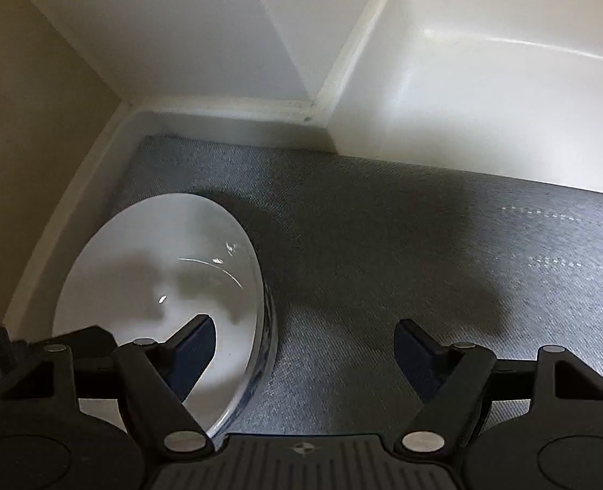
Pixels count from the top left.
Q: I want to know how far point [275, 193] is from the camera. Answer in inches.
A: Estimated at 8.7 inches.
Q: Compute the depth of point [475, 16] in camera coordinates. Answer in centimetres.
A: 22.3 centimetres from the camera.
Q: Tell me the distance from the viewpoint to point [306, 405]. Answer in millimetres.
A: Roughly 164 millimetres.
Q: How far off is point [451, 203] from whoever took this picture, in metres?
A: Its depth is about 0.176 metres.
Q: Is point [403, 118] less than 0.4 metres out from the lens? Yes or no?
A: yes
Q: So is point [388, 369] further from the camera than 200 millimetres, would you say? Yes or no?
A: no
